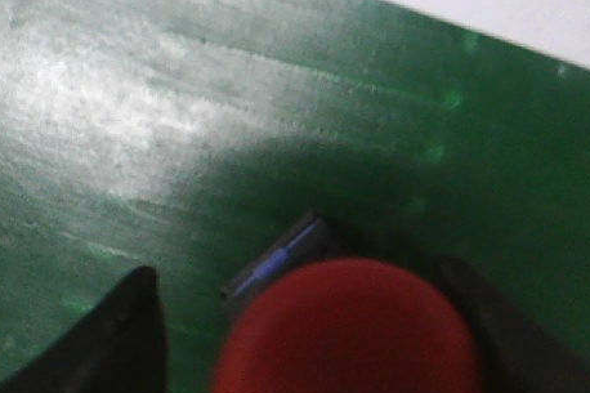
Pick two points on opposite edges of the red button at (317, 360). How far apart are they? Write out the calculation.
Physical size ≈ 3.8 cm
Endpoints: (219, 360), (478, 360)
Size in the image = 478 - 219 = 259 px
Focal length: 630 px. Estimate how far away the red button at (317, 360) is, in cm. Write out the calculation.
Distance from the camera = focal length × physical size / size in the image = 630 × 3.8 / 259 = 9.2 cm
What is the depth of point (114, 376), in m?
0.087
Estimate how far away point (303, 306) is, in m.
0.095
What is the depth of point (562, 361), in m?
0.080
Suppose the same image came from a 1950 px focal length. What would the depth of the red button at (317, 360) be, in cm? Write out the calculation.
Distance from the camera = focal length × physical size / size in the image = 1950 × 3.8 / 259 = 28.6 cm
